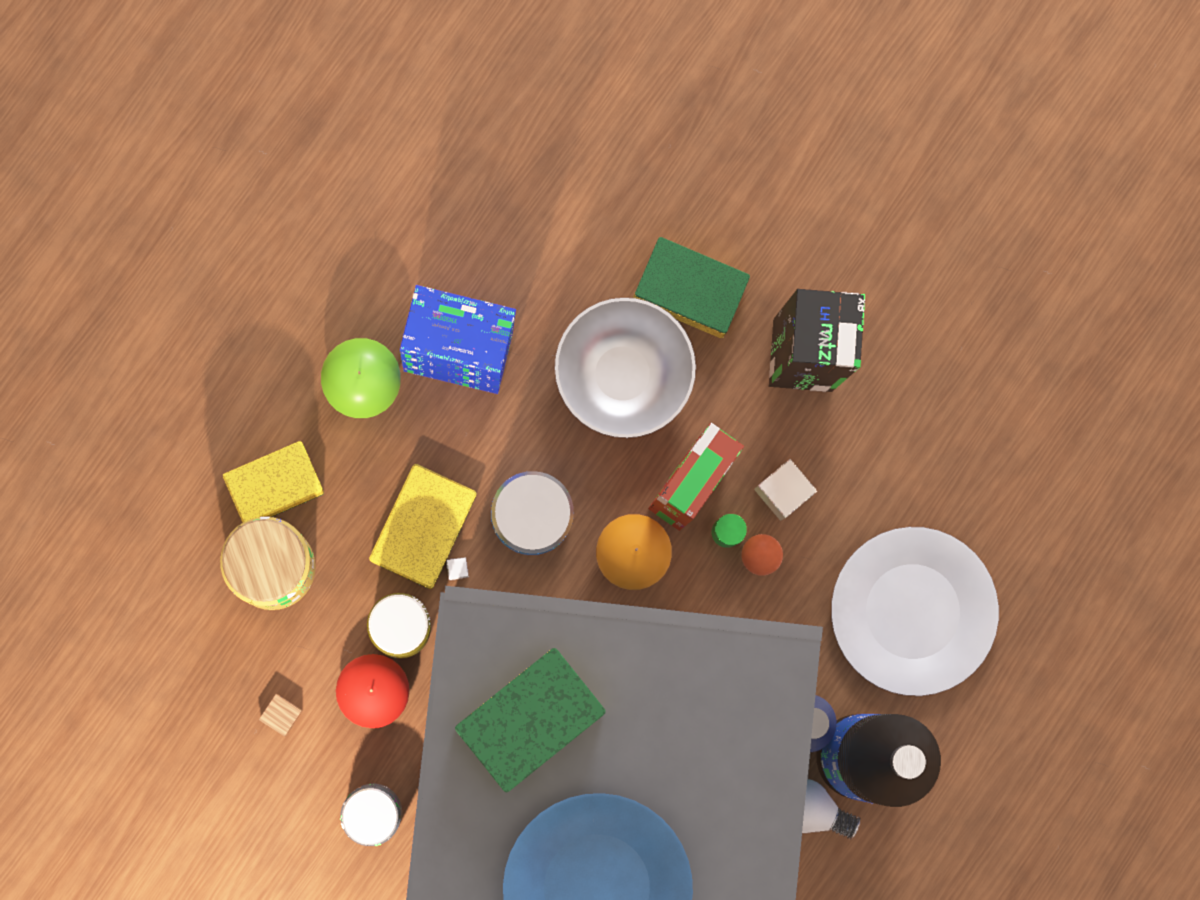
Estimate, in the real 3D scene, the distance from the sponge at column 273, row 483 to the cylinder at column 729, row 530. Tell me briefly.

About 47 cm.

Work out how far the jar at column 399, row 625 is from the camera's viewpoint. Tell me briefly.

About 259 cm.

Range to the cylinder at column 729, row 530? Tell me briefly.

Maybe 269 cm.

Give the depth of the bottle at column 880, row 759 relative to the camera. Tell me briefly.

Around 244 cm.

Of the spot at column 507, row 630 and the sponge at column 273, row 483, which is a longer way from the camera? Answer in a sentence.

I think the sponge at column 273, row 483.

